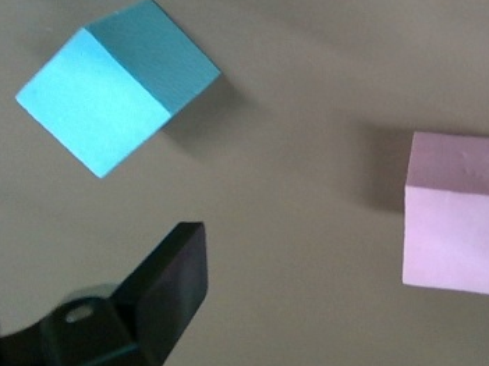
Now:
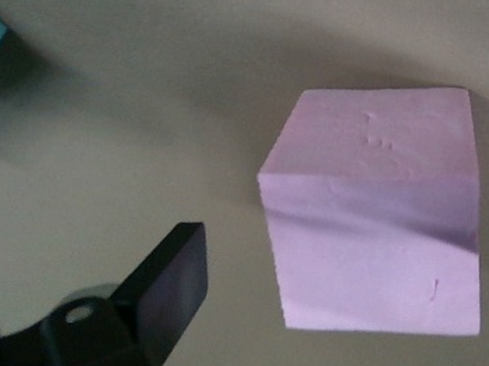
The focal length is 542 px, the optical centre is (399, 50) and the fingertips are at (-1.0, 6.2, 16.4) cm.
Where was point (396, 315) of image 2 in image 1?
[474, 280]
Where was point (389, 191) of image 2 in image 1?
[481, 203]
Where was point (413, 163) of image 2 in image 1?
out of view
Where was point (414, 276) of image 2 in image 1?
out of view
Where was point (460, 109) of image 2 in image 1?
out of view
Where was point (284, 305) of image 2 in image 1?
[404, 269]
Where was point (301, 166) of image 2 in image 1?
[430, 183]
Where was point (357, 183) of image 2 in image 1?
[463, 196]
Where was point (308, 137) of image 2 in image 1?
[428, 165]
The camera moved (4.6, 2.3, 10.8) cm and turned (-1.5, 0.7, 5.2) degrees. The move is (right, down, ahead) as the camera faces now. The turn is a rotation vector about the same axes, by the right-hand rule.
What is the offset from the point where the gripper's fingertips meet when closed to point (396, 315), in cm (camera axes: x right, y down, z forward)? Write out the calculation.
In image 1: (474, 280)
Lens distortion: small
With the camera's turn undone = (474, 280) rotated by (1.5, -0.7, -5.2) degrees = (486, 256)
Parallax in x = 486 - 396 = 90 px
Pixels from centre = 486 - 399 = 87 px
Depth = (focal length * move right - pixels from centre * move ahead) / parallax = (542 * 4.6 - 87 * 10.8) / 90 = (2493.2 - 939.6) / 90 = 1553.6 / 90 = 17.3 cm
Right of the camera = (x - centre x) * depth / focal length = (396 - 399) * 17.3 / 542 = -0.1 cm
Down from the camera = (y - centre y) * depth / focal length = (315 - 50) * 17.3 / 542 = 8.5 cm
From the fingertips = (right, down, depth) - fingertips = (-0.1, 8.5, 17.3) - (-1.0, 6.2, 16.4) = (0.9, 2.3, 0.9) cm
Between the fingers? no
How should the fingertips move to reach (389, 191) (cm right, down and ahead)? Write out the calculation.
In image 1: (481, 203)
Lens distortion: small
With the camera's turn undone = (481, 203) rotated by (1.5, -0.7, -5.2) degrees = (486, 180)
Parallax in x = 486 - 389 = 97 px
Pixels from centre = 486 - 399 = 87 px
Depth = (focal length * move right - pixels from centre * move ahead) / parallax = (542 * 4.6 - 87 * 10.8) / 97 = (2493.2 - 939.6) / 97 = 1553.6 / 97 = 16.0 cm
Right of the camera = (x - centre x) * depth / focal length = (389 - 399) * 16.0 / 542 = -0.3 cm
Down from the camera = (y - centre y) * depth / focal length = (191 - 50) * 16.0 / 542 = 4.2 cm
From the fingertips = (right, down, depth) - fingertips = (-0.3, 4.2, 16.0) - (-1.0, 6.2, 16.4) = (0.7, -2.0, -0.4) cm
Between the fingers? no
